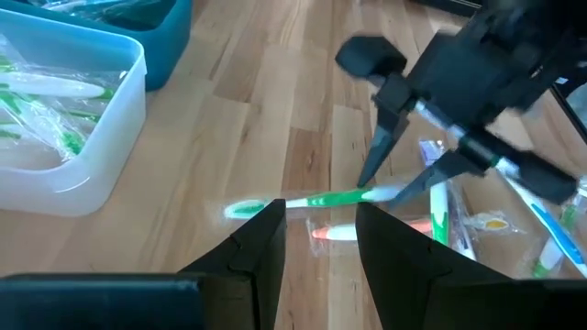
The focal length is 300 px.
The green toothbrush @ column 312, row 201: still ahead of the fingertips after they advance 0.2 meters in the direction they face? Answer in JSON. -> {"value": false}
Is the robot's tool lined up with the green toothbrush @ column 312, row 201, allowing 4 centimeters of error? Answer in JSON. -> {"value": false}
